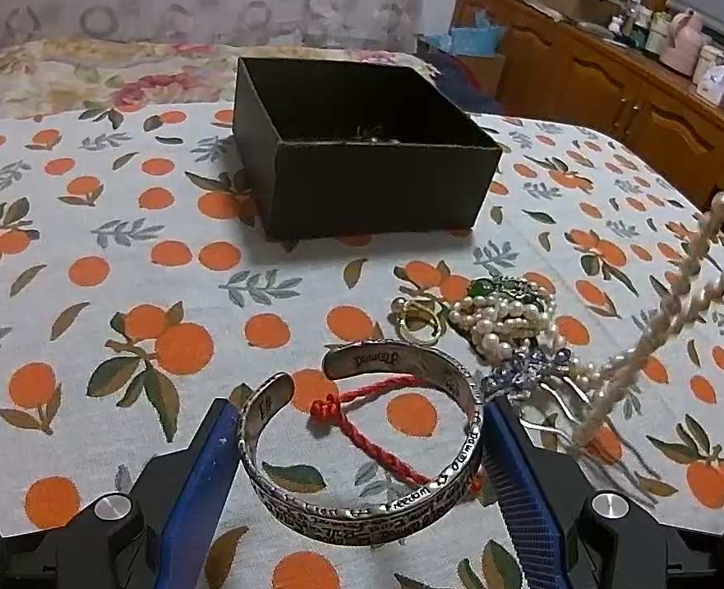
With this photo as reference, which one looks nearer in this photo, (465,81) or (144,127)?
(144,127)

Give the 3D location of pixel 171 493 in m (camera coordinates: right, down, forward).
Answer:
(-0.034, 0.036, 0.082)

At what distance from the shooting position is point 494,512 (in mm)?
170

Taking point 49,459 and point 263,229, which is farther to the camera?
point 263,229

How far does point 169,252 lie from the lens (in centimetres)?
23.7

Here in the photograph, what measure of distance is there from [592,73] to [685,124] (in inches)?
16.38

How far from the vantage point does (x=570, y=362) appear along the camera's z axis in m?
0.23

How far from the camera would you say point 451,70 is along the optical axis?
4.683ft

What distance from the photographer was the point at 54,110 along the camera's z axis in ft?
2.83

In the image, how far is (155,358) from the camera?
19.1cm

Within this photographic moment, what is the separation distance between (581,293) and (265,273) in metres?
0.18

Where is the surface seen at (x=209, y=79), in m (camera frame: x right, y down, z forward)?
(-0.372, -0.519, 1.109)

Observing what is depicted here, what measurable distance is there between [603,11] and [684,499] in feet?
6.36

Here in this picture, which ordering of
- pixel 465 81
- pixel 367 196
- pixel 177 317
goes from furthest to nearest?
pixel 465 81 > pixel 367 196 > pixel 177 317

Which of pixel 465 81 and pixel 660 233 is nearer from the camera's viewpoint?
pixel 660 233

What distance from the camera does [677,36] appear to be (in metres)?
1.35

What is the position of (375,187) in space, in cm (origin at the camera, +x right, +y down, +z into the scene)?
(0.7, -5.4, 25.6)

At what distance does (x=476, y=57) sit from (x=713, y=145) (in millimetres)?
1007

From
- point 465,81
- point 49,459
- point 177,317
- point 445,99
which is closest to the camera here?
point 49,459

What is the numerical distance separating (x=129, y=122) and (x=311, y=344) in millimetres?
238

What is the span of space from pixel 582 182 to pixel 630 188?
64 mm

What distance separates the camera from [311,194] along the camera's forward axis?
0.24 metres

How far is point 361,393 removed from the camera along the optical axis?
19.9 cm
